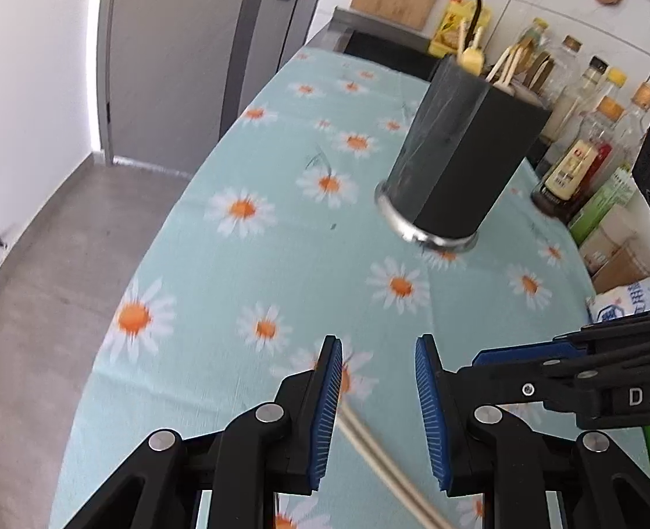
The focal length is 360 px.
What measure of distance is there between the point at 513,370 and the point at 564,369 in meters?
0.028

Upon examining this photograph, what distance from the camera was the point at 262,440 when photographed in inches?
2.87

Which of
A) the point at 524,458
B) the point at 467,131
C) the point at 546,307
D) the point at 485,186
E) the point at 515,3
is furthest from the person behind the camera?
the point at 515,3

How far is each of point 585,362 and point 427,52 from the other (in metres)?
1.175

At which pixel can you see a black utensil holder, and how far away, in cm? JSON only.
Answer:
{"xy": [460, 164], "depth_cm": 27.2}

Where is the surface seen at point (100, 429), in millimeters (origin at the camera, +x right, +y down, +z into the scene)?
(-133, 93, 161)

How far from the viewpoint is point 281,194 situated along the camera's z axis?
329 mm

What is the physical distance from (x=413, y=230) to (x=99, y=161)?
1831mm

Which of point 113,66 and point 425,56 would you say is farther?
point 113,66

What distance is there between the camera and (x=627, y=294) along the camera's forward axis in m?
0.280

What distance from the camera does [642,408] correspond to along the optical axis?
67mm

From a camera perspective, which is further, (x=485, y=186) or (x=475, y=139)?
(x=485, y=186)

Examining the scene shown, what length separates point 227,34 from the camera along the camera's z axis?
3.626 ft

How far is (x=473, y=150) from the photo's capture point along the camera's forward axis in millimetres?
259

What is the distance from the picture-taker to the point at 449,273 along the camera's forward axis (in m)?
0.314

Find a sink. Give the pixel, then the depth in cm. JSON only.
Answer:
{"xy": [385, 42], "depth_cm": 98.4}

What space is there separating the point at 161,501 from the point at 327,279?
0.228 meters

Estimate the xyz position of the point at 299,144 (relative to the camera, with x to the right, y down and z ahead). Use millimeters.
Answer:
(-32, -136, 395)

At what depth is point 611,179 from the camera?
35.9 cm
